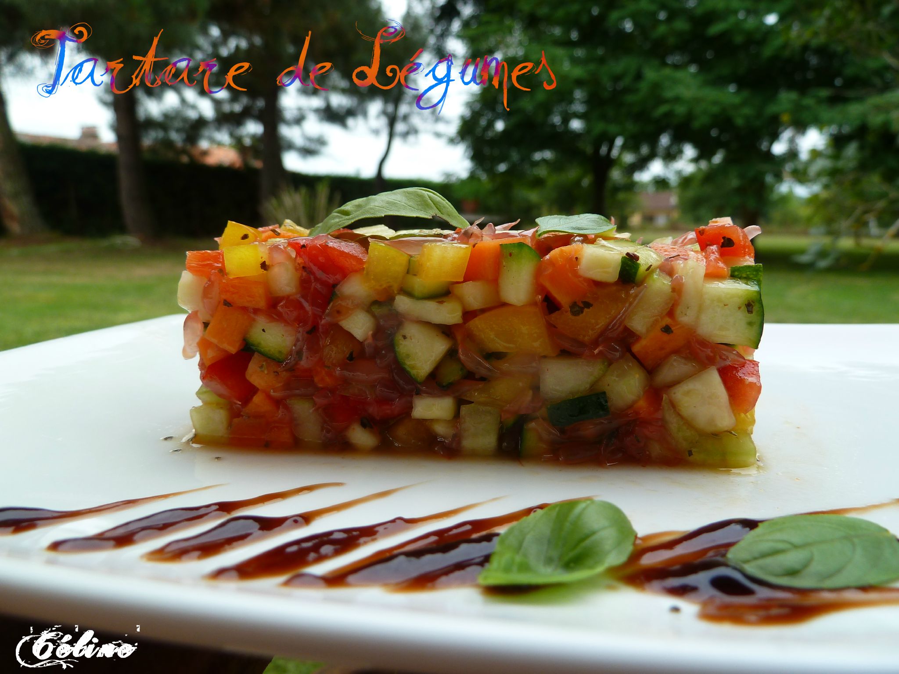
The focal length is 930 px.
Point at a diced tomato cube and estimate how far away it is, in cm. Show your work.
Position in the image: (725, 239)
Endpoints: (696, 230), (754, 250)
Size in the image = √((754 - 696)² + (250 - 230)²) = 61 px
Physical size ≈ 1.3 cm
Distance from the camera = focal length × physical size / size in the image = 930 × 1.3 / 61 = 19.8 cm
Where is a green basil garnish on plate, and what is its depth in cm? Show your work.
Position in the image: (560, 546)
Endpoints: (481, 572), (630, 524)
Size in the image = √((630 - 481)² + (572 - 524)²) = 157 px
Physical size ≈ 2.5 cm
Distance from the camera = focal length × physical size / size in the image = 930 × 2.5 / 157 = 14.8 cm
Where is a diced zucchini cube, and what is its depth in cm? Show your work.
Position in the image: (429, 309)
Endpoints: (394, 305), (461, 313)
Size in the image = √((461 - 394)² + (313 - 305)²) = 67 px
Physical size ≈ 1.4 cm
Distance from the camera = focal length × physical size / size in the image = 930 × 1.4 / 67 = 19.4 cm
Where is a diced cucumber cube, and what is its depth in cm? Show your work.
Position in the image: (569, 377)
Endpoints: (540, 384), (608, 366)
Size in the image = √((608 - 540)² + (384 - 366)²) = 70 px
Physical size ≈ 1.5 cm
Distance from the camera = focal length × physical size / size in the image = 930 × 1.5 / 70 = 19.9 cm
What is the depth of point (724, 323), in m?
0.187
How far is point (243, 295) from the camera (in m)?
0.202
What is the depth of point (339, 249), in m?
0.199
